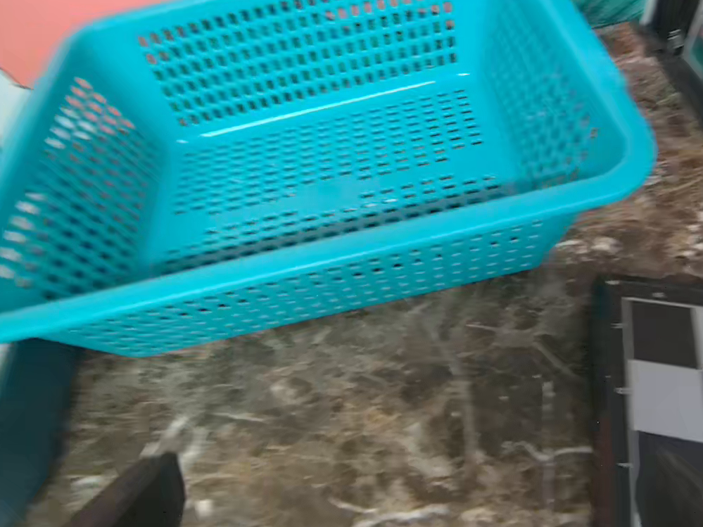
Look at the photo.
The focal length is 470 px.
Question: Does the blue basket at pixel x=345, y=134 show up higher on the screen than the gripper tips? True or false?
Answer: true

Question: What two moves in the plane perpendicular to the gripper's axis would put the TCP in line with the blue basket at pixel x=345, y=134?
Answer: left: 51 millimetres and down: 37 millimetres

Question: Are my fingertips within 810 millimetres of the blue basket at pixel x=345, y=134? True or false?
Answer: true

